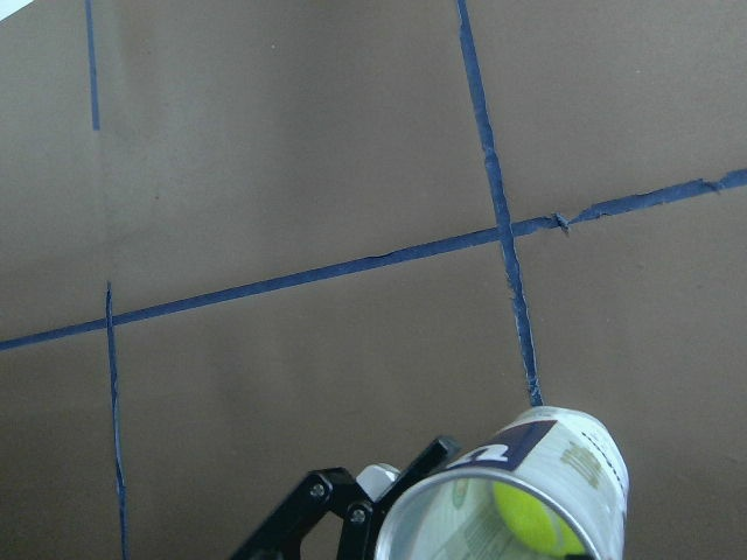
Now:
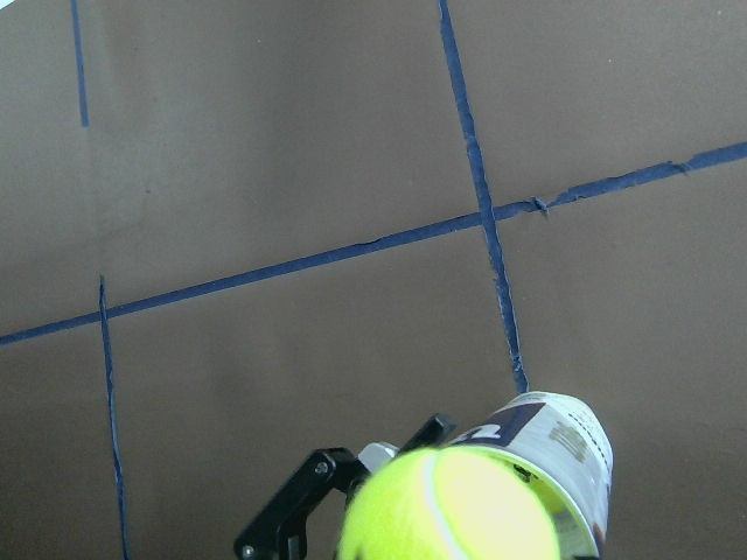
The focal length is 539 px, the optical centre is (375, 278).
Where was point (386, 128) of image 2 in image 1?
[402, 138]
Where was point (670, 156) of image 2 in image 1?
[701, 174]
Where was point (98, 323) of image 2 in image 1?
[104, 330]
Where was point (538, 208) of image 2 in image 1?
[559, 224]
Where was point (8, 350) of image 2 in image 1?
[14, 354]
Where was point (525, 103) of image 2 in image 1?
[548, 114]
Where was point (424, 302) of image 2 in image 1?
[437, 320]
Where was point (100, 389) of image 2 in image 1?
[105, 397]
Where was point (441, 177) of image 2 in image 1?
[458, 190]
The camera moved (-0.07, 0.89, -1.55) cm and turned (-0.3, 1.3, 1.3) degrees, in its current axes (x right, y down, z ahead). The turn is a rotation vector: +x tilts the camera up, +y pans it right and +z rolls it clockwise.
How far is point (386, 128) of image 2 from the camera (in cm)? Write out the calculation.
Match in image 1: (402, 138)
Lens distortion: small
Corrected for the turn = (402, 138) rotated by (0.3, -1.3, -1.3) degrees = (387, 135)
Shift in y = 135 - 128 = 7 px, too small to triangulate
Depth ≈ 44.1 cm
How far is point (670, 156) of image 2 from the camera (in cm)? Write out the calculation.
Match in image 1: (701, 174)
Lens distortion: small
Corrected for the turn = (701, 174) rotated by (0.3, -1.3, -1.3) degrees = (682, 165)
Shift in x = 682 - 670 = 12 px
Pixels from centre = 682 - 375 = 307 px
Depth = (focal length · move right - pixels from centre · move ahead) / shift = (539 · (-0.07) - 307 · (-1.55)) / 12 = (-37.73 - (-475.85)) / 12 = 438.12 / 12 = 36.5 cm
